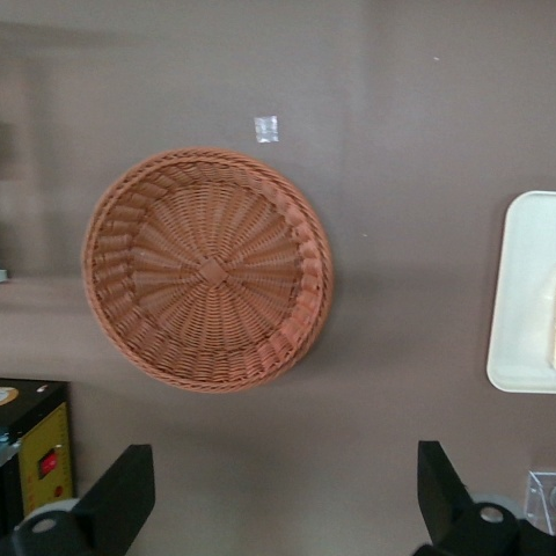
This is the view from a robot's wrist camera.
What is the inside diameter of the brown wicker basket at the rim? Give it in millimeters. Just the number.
274
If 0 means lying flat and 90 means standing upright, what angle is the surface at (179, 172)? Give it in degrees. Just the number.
58
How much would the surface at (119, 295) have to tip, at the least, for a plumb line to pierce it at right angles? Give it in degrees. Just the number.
57
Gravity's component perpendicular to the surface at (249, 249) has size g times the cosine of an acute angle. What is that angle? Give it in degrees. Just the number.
1
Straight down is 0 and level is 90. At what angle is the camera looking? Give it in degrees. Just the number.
13
